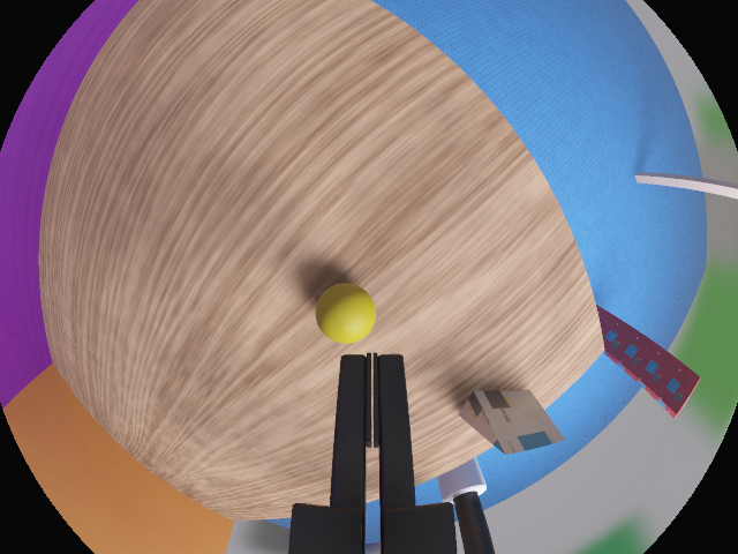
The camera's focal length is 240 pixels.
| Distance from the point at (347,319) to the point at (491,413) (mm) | 179 |
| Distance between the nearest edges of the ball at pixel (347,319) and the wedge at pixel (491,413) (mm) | 149 |
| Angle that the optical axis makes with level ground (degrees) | 72 |
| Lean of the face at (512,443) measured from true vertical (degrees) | 0 |
